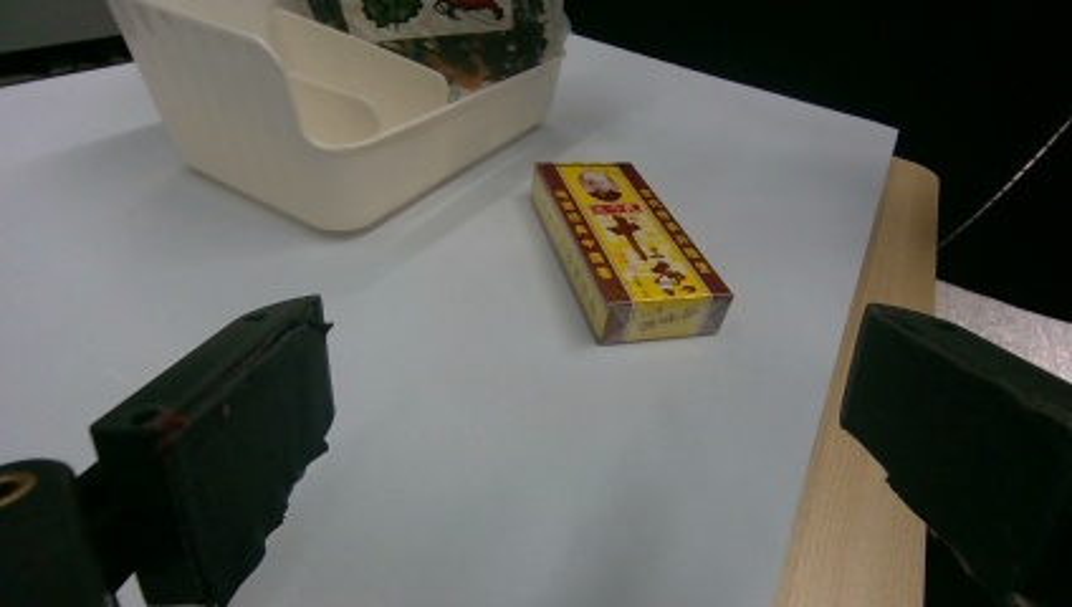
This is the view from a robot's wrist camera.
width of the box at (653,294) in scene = 6.1 cm
